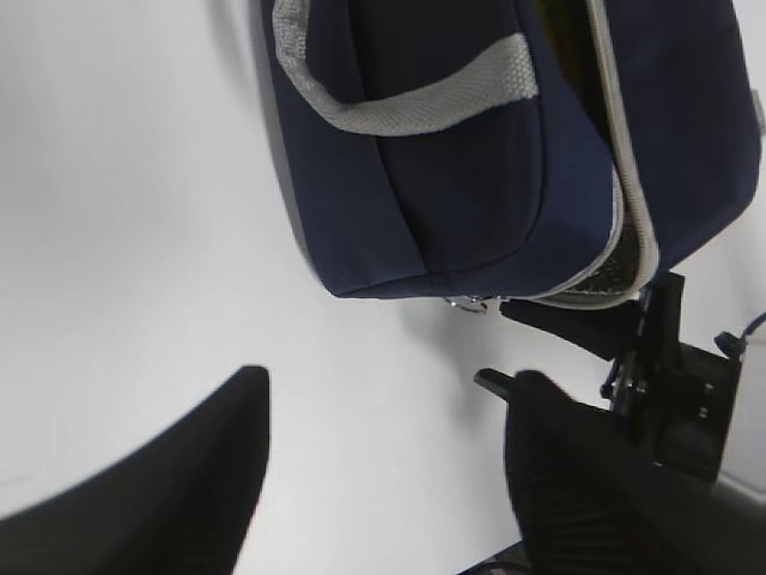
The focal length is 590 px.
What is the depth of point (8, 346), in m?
0.31
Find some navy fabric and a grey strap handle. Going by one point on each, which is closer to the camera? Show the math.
Navy fabric: at (695, 134), depth ≈ 22.8 cm
Grey strap handle: at (498, 78), depth ≈ 17.6 cm
Comparison: 17.6 < 22.8
Closer to the camera: grey strap handle
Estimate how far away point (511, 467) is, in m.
0.12
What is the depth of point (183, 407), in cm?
34.6
